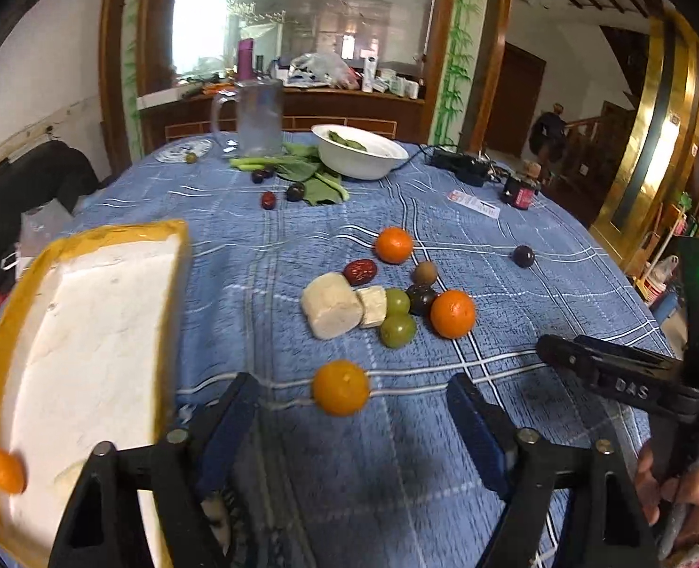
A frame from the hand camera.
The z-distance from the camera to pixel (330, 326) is 19.4cm.
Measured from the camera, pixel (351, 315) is 19.7cm away.
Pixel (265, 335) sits 19.0cm from the camera.
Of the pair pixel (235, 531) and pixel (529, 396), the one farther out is pixel (529, 396).
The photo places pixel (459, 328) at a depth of 19.8cm.
